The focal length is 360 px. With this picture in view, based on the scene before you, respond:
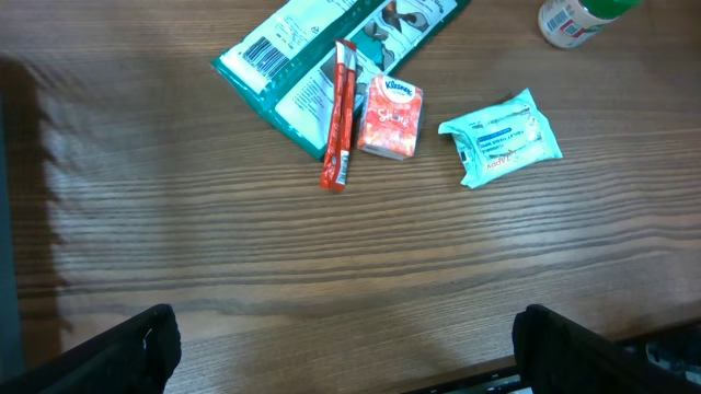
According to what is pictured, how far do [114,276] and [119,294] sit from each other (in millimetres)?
17

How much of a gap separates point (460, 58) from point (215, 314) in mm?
371

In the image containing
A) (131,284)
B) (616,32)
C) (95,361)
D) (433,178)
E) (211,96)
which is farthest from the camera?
(616,32)

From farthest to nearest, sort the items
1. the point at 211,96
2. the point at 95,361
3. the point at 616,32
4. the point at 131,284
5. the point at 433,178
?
the point at 616,32 → the point at 433,178 → the point at 211,96 → the point at 131,284 → the point at 95,361

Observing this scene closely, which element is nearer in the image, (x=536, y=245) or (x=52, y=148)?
(x=52, y=148)

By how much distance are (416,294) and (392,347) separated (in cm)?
5.5

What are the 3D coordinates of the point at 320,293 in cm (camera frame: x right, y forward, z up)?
(-3.0, 33.8, -9.1)

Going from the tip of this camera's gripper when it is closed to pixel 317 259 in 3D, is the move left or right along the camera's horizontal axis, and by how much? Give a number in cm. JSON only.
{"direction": "left", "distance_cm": 3.2}

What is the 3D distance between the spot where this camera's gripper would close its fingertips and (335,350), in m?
0.262

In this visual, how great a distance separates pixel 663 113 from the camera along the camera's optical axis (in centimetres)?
44.5

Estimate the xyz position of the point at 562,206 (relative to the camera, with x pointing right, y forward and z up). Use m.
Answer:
(0.239, 0.399, -0.010)

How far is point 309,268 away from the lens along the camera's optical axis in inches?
13.37

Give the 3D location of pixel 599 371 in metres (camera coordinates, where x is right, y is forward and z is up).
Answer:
(0.047, 0.067, -0.033)

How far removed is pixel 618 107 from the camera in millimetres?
433

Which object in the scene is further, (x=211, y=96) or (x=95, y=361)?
(x=211, y=96)

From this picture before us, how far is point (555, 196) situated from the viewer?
400 mm

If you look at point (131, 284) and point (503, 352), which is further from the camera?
point (503, 352)

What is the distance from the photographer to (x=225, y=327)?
0.319 metres

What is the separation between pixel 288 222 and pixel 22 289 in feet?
0.746

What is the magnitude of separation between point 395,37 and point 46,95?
0.339 metres

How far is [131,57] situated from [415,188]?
30.7 cm

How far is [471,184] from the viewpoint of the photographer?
0.366 meters

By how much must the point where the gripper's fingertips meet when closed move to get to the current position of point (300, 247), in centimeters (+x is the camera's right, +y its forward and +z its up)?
(-4.8, 24.6, -1.4)

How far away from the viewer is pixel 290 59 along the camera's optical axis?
349mm

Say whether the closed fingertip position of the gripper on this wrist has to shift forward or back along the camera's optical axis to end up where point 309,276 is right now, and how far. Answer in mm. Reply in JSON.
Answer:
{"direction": "forward", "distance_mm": 243}

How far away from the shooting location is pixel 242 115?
1.147ft

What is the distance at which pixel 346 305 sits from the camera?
1.118 feet
